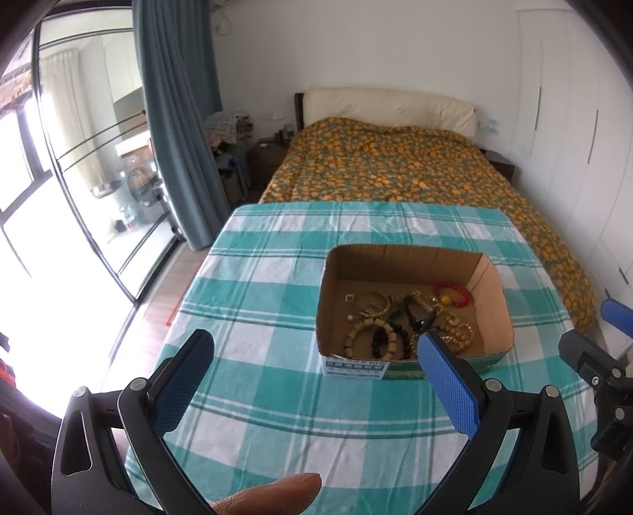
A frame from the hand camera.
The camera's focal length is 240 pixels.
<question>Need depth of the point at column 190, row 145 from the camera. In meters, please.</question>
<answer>1.42 meters</answer>
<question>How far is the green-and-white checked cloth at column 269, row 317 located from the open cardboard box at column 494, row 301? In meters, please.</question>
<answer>0.40 meters</answer>
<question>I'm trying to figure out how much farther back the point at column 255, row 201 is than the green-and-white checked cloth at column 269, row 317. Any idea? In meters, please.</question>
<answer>1.84 meters</answer>
